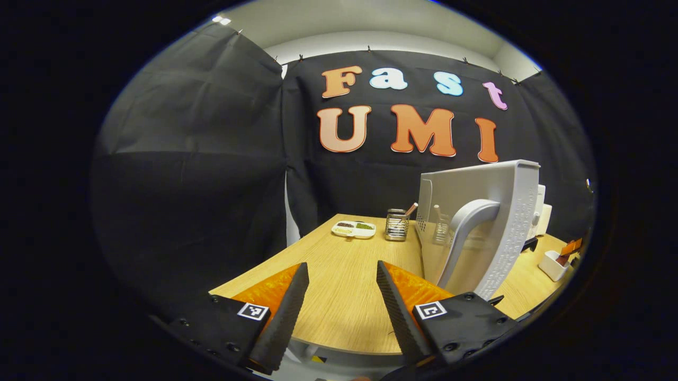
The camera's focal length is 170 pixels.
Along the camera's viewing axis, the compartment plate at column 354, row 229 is 64.9 cm out.
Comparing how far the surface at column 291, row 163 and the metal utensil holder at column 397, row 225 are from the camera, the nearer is the metal utensil holder at column 397, row 225.
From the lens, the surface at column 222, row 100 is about 52.8 cm away.
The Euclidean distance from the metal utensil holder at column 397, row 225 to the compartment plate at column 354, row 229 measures 17.2 cm.
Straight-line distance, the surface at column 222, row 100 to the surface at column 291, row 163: 61.6 cm.
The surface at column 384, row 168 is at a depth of 84.8 cm.
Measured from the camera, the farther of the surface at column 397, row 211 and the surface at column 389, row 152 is the surface at column 389, row 152.
